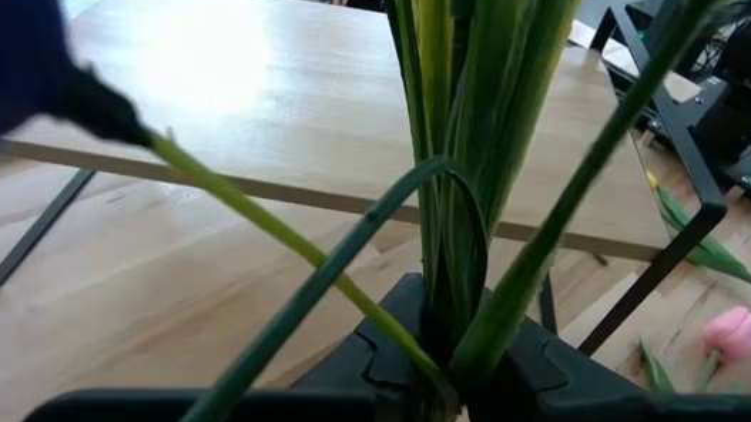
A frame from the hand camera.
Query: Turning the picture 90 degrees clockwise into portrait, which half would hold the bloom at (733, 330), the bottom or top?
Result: bottom
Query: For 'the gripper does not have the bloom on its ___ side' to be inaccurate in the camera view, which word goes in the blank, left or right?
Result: right
